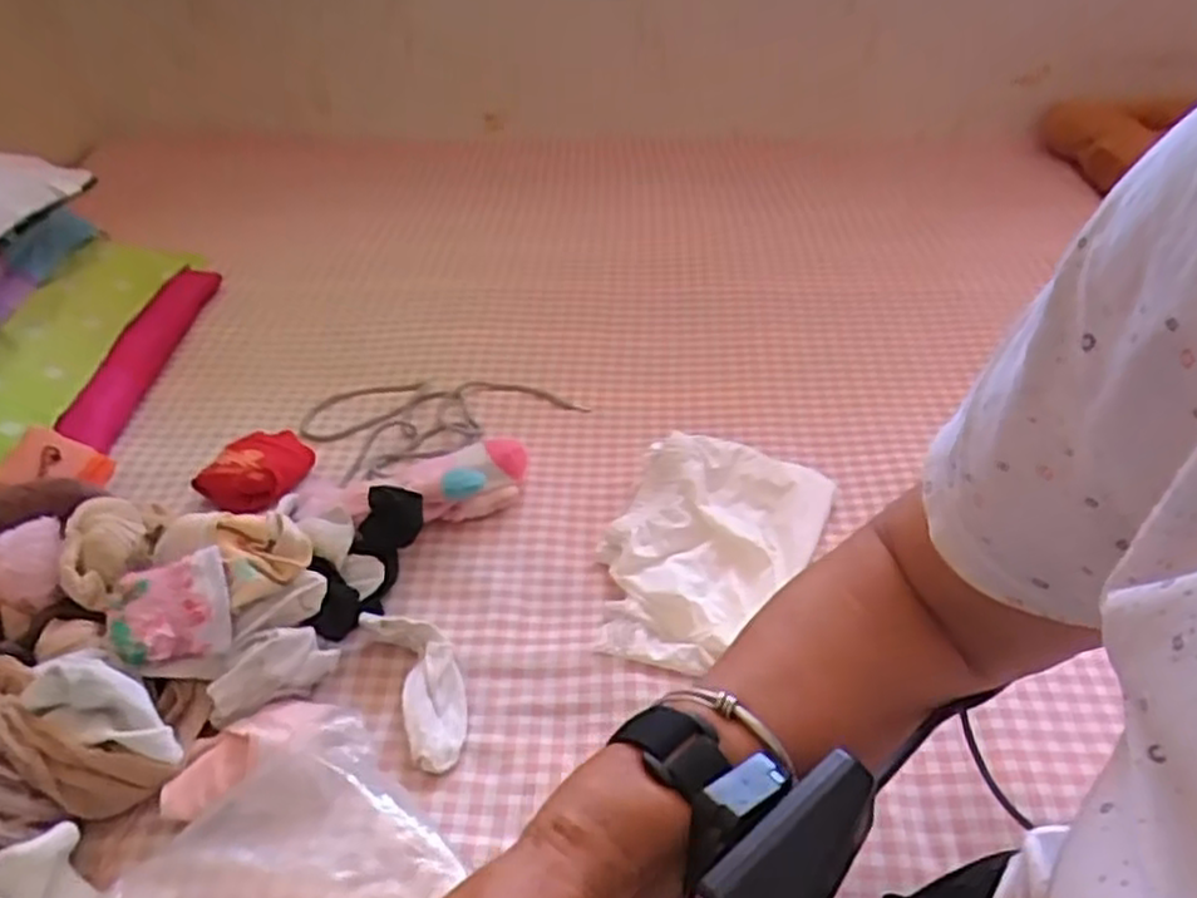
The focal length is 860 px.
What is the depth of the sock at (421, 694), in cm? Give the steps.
Edges: (384, 615), (448, 771)
Physical size ~ 11.6 cm
Size in pixels = sqrt((448 - 384)**2 + (771 - 615)**2) = 169 px
Distance = focal length * physical size / size in pixels = 860 * 11.6 / 169 = 59.0 cm
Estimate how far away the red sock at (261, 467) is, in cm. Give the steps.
Edges: (217, 509), (295, 433)
Physical size ~ 9.6 cm
Size in pixels = sqrt((295 - 217)**2 + (509 - 433)**2) = 109 px
Distance = focal length * physical size / size in pixels = 860 * 9.6 / 109 = 75.7 cm
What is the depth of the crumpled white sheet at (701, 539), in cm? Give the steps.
Edges: (744, 444), (664, 669)
Physical size ~ 19.1 cm
Size in pixels = sqrt((744 - 664)**2 + (669 - 444)**2) = 239 px
Distance = focal length * physical size / size in pixels = 860 * 19.1 / 239 = 68.7 cm
